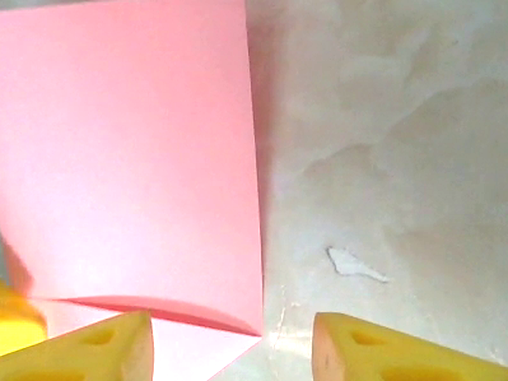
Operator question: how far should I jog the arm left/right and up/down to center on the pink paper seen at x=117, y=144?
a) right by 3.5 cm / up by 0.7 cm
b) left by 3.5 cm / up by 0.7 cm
b) left by 3.5 cm / up by 0.7 cm
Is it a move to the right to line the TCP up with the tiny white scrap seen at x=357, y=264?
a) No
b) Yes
b) Yes
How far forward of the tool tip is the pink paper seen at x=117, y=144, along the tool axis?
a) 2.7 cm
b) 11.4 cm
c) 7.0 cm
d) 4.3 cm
c) 7.0 cm
